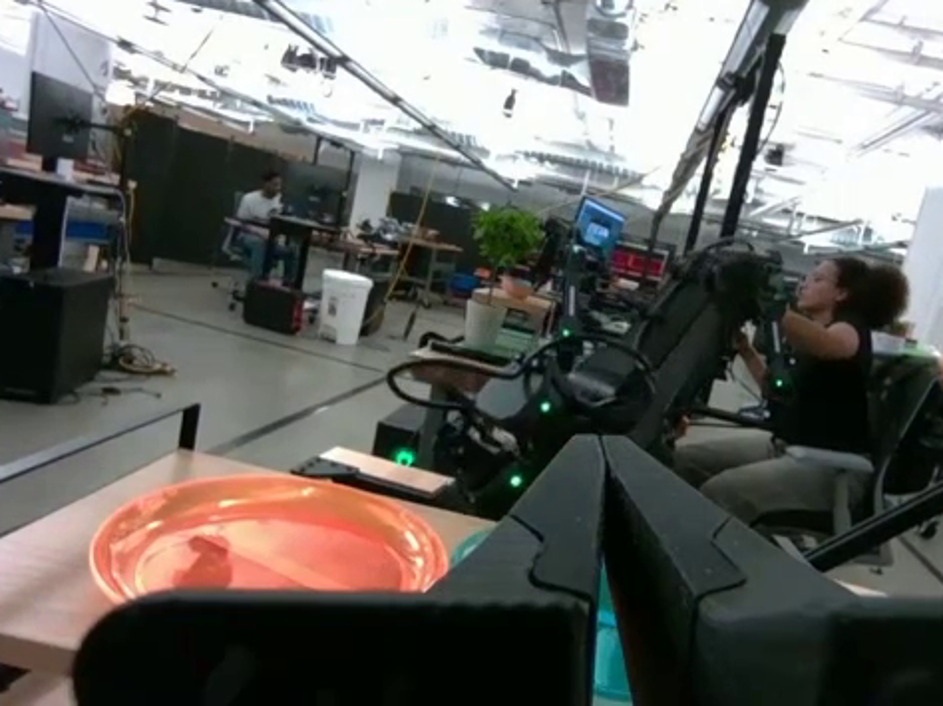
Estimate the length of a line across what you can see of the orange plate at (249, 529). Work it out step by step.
Real size ≈ 16.0 cm
Opposite edges: (91, 542), (431, 529)
Size in the image = √((431 - 91)² + (542 - 529)²) = 340 px
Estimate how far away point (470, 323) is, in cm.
212.5
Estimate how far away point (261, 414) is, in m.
3.446
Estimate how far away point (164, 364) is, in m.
3.752
